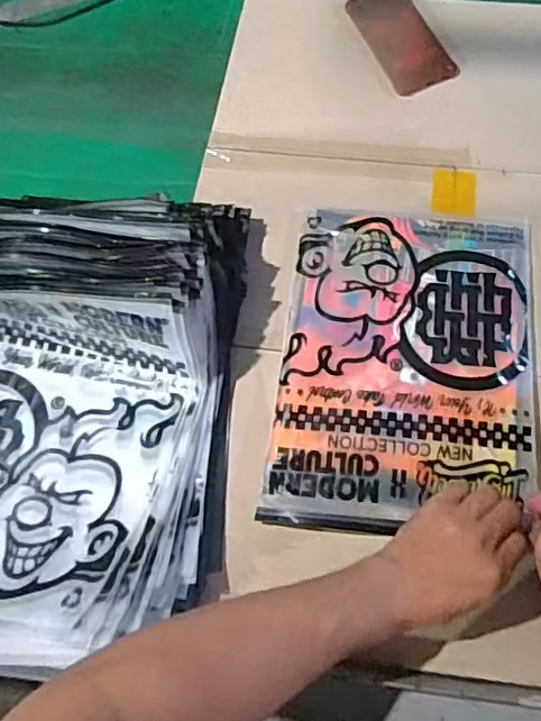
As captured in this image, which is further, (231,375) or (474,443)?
(231,375)

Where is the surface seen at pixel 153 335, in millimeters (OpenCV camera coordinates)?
(-99, -26, 567)

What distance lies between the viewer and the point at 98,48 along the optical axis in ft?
2.58

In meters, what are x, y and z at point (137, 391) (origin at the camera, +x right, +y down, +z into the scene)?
(-0.121, 0.024, 0.622)

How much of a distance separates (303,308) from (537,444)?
256 mm

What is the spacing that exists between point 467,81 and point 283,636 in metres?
0.61

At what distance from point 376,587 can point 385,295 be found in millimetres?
264

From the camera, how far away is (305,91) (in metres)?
0.72

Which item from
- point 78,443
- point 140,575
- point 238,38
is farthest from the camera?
point 238,38

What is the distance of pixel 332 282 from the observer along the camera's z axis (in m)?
0.63

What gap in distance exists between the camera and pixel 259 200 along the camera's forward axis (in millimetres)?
687

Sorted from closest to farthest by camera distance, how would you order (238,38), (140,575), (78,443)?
(140,575) → (78,443) → (238,38)

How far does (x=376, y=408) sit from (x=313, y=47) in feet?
1.49

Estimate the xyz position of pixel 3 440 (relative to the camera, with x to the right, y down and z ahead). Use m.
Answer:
(-0.236, 0.066, 0.623)

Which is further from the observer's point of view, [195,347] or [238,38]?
[238,38]

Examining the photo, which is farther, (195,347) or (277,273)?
(277,273)

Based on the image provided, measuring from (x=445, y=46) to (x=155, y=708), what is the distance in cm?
70.4

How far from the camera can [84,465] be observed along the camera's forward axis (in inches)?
23.78

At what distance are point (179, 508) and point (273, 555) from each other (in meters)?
0.10

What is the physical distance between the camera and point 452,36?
70.1cm

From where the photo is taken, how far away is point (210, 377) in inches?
24.16

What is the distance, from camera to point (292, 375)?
0.61m

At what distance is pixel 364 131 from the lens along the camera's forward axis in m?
0.69
